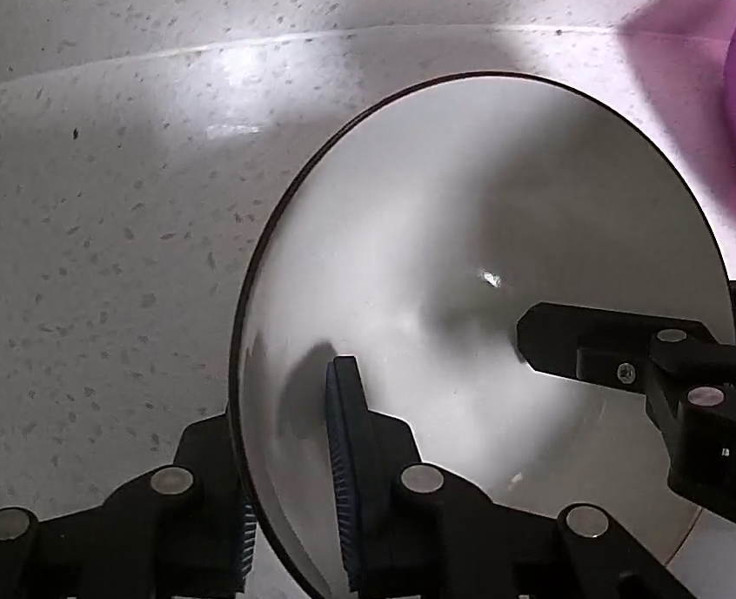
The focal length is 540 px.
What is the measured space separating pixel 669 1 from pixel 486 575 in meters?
0.30

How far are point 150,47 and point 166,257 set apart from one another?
0.08 m

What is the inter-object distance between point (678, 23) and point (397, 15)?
201 mm

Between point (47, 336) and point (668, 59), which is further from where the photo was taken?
point (668, 59)

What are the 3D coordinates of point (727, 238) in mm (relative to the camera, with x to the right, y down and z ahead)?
(183, -24, 225)

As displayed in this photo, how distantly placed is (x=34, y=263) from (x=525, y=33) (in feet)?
0.73

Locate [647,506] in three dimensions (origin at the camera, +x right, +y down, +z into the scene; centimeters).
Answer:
(7.9, 5.8, 12.7)

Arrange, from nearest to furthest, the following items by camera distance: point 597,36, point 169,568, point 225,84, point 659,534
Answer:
point 169,568, point 659,534, point 225,84, point 597,36

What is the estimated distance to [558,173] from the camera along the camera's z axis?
0.495 ft

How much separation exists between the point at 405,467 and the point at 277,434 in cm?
3.6

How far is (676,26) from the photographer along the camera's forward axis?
10.25 inches

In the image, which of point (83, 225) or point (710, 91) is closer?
point (83, 225)

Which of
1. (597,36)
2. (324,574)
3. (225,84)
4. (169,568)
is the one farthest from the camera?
(597,36)

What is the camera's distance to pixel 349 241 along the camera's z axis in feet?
0.44

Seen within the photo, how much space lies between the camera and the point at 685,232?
0.15m

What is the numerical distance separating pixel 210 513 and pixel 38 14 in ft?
0.50

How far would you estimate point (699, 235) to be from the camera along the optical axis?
146mm

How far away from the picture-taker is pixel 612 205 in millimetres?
151

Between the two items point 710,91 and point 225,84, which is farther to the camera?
point 710,91

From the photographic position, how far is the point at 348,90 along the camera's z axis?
0.550 feet

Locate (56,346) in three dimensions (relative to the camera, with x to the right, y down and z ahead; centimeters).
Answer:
(-7.8, 1.4, 11.9)

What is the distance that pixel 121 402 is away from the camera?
0.398 feet

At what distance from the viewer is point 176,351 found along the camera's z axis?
129mm
